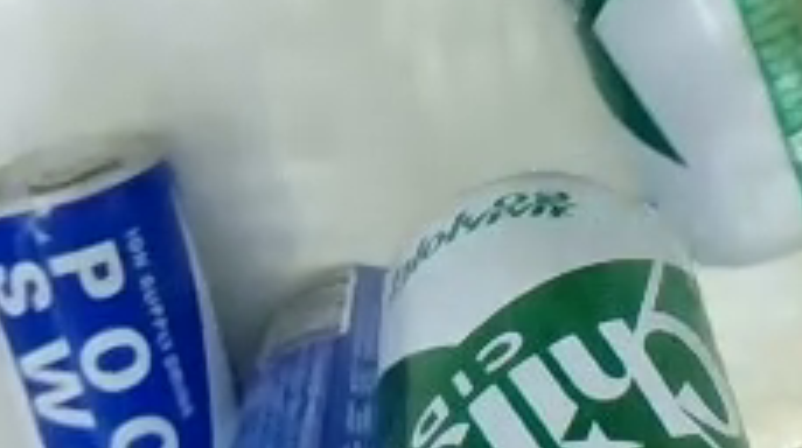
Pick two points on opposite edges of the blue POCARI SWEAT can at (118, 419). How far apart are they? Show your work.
True size ≈ 4.6 cm
Edges: (38, 442), (227, 390)
Apparent size = √((227 - 38)² + (442 - 390)²) = 196 px
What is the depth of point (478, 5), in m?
0.296
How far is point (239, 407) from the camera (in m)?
0.276
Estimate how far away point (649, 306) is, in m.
0.159
